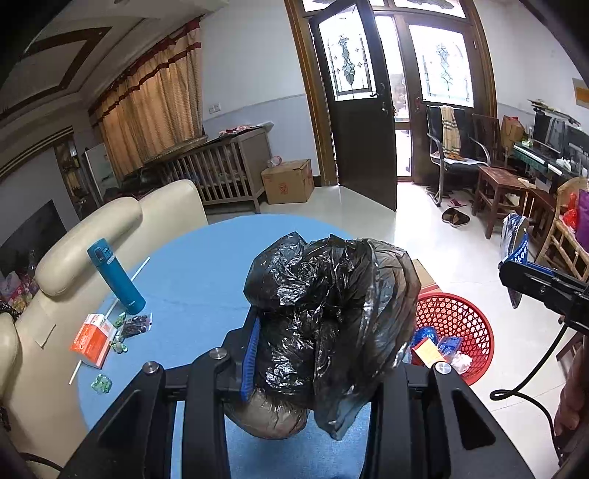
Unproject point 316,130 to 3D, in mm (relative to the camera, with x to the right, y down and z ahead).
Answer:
(252, -1352, 2226)

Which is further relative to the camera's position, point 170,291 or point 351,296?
point 170,291

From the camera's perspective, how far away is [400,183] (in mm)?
2396

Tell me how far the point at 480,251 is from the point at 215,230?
1.719 metres

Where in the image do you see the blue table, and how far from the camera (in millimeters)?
(191, 279), 578 millimeters

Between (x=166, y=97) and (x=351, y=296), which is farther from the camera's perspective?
(x=166, y=97)

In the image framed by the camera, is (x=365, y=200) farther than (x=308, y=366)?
Yes

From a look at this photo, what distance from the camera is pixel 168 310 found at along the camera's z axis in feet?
1.610

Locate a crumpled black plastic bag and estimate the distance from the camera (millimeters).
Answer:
[331, 294], 86 millimeters

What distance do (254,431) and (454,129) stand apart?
2.611 meters

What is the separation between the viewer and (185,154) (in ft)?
6.627

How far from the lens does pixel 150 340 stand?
1.362ft

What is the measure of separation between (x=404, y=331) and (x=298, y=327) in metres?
0.041

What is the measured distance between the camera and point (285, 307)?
0.089m

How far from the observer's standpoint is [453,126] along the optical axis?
1.585 meters

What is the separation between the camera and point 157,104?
223.1 cm

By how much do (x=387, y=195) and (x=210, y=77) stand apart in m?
2.502

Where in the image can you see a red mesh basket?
[478, 316]

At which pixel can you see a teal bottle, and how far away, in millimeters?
(116,275), 437 millimeters

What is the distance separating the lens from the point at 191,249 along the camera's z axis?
0.718m

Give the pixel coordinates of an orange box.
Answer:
(92, 338)

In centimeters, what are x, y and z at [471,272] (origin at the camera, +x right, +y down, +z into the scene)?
(114.4, 12.6, 111.8)
